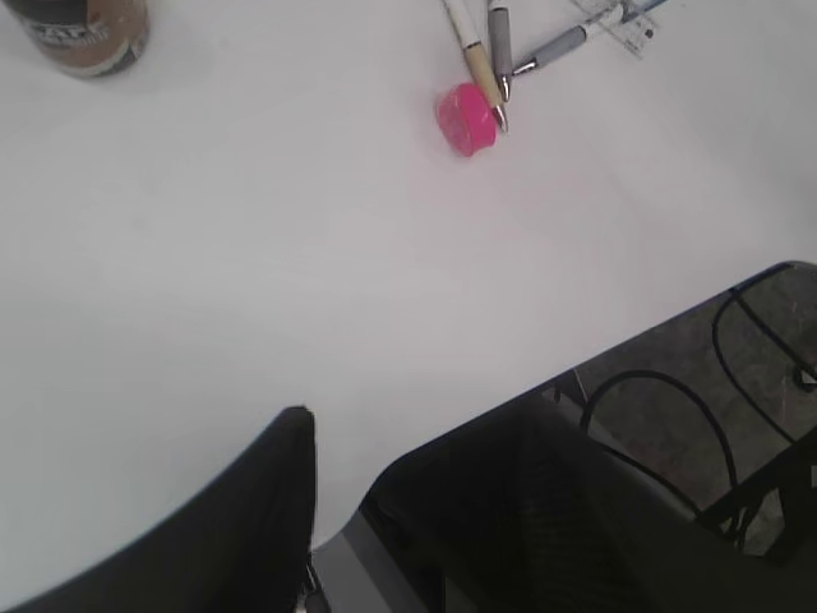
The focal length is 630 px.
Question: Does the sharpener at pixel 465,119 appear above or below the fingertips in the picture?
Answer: Above.

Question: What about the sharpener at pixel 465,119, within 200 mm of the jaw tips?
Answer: No.

